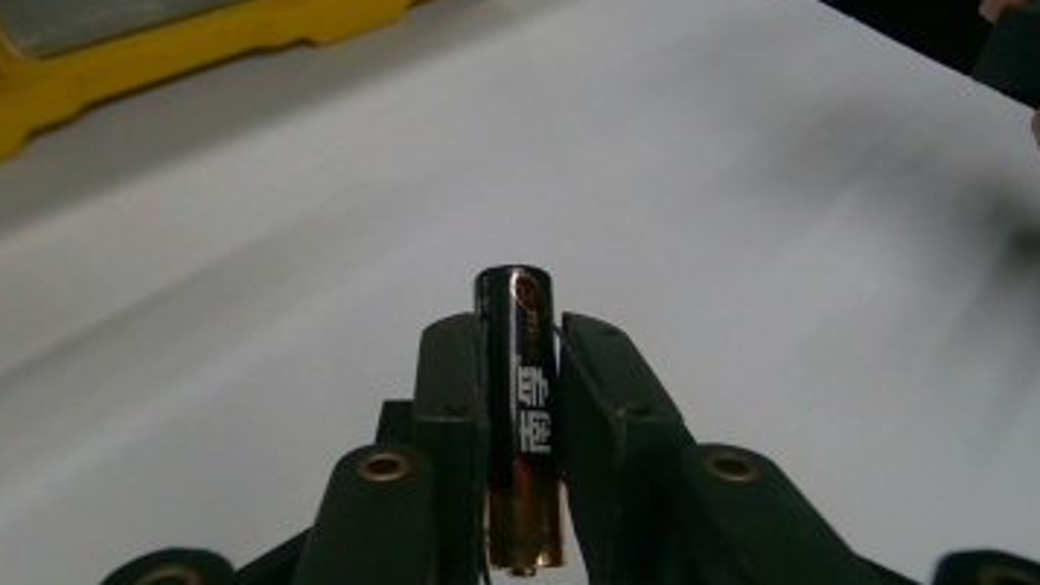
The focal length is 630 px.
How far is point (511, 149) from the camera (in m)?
0.283
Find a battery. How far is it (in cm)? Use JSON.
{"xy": [514, 307], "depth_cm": 9.1}
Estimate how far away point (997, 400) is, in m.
0.243
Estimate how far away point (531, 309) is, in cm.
9.2
